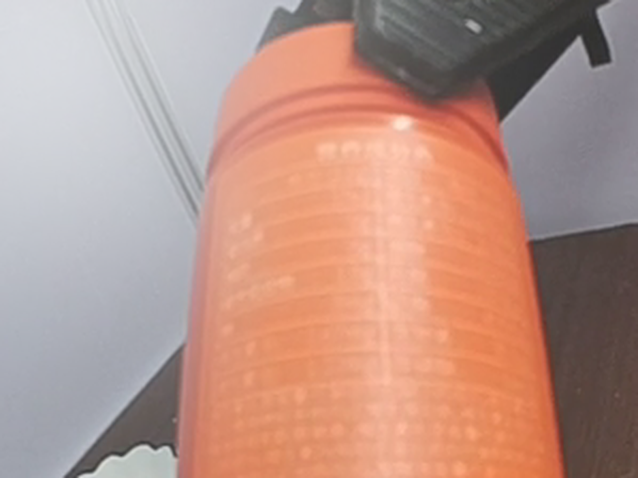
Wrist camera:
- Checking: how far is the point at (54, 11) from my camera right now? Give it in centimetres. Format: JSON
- {"value_cm": 83.7}
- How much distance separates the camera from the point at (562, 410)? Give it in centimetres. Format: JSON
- {"value_cm": 47.8}
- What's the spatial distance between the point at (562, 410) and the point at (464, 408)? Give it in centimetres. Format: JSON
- {"value_cm": 44.4}
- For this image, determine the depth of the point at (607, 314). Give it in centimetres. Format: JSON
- {"value_cm": 56.0}
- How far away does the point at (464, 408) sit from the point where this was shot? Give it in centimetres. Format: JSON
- {"value_cm": 7.5}
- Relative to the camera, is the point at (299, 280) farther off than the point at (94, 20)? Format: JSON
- {"value": false}
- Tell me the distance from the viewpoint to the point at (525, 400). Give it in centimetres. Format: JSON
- {"value_cm": 8.1}
